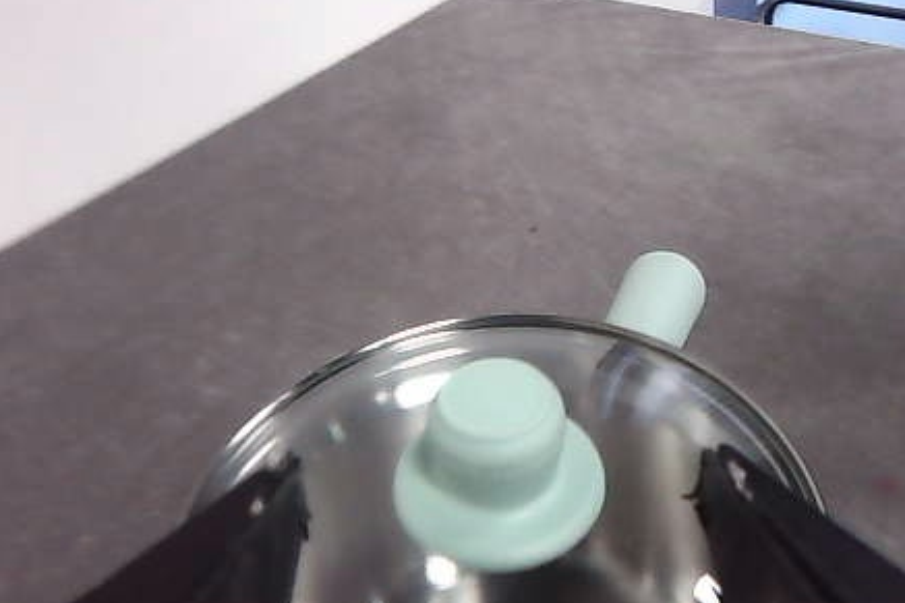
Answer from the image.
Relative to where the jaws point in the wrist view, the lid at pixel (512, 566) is seven centimetres down.
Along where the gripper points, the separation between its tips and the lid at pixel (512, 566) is six centimetres.
